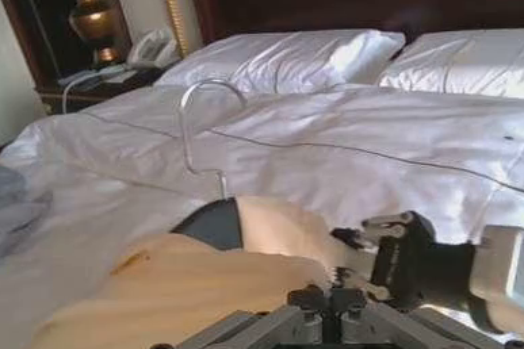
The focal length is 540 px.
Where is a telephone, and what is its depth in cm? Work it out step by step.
Location: (157, 50)
Edge pixels: (127, 57), (177, 44)
Apparent span = sqrt((177 - 127)^2 + (57 - 44)^2) = 52 px
Real span: about 22.2 cm
Distance = focal length * real span / apparent span = 540 * 22.2 / 52 = 230.5 cm
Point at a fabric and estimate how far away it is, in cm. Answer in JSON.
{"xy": [301, 61], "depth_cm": 166.7}
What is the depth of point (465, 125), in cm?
96.0
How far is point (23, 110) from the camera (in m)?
3.511
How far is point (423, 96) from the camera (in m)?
1.144
